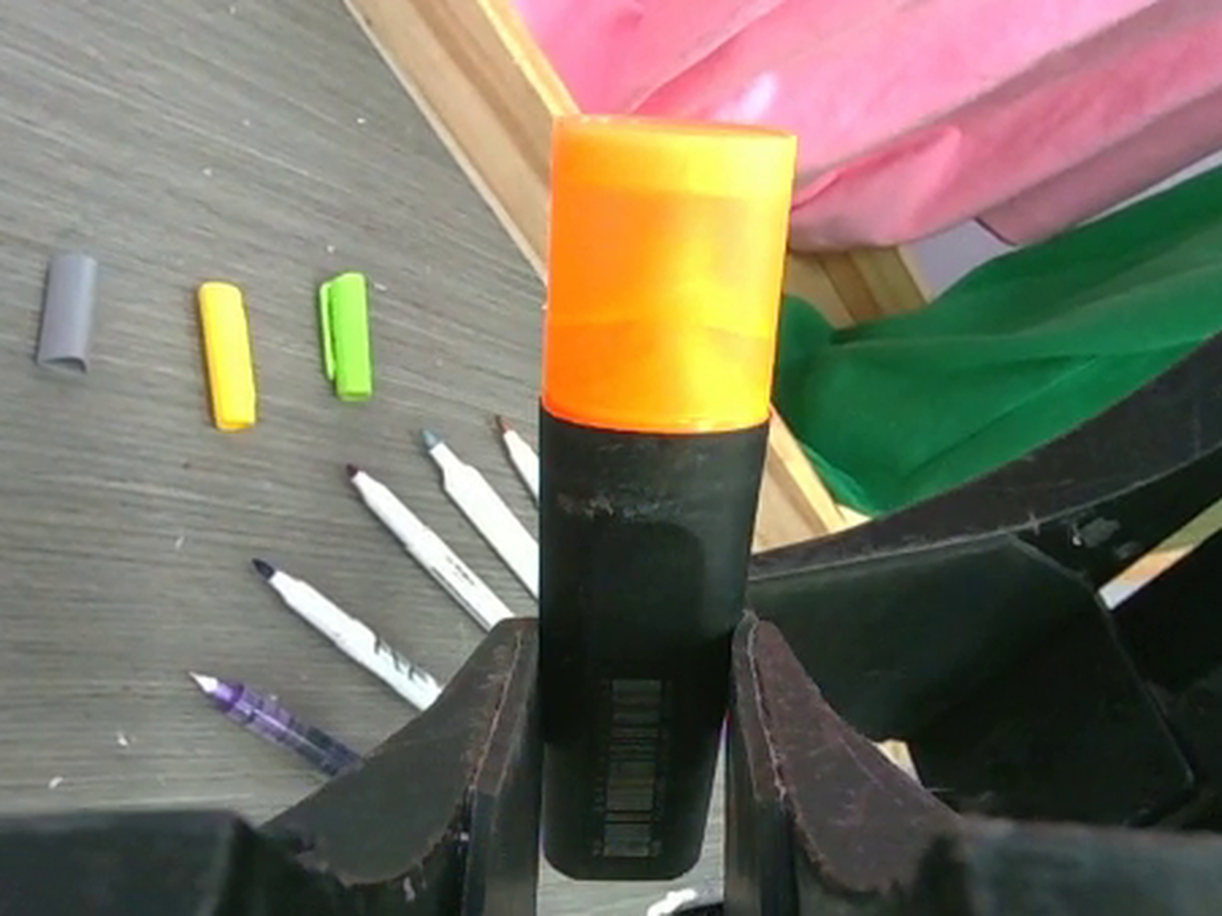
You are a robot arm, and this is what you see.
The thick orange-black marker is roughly 2.6 cm across.
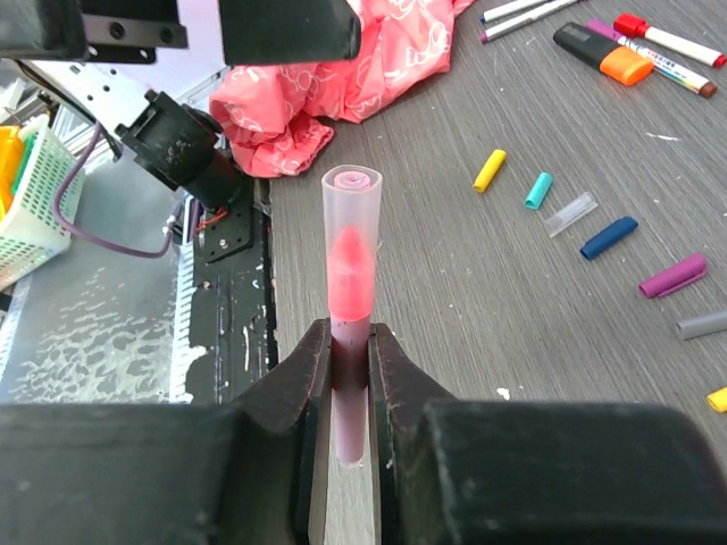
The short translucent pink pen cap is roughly 1.2 cm across.
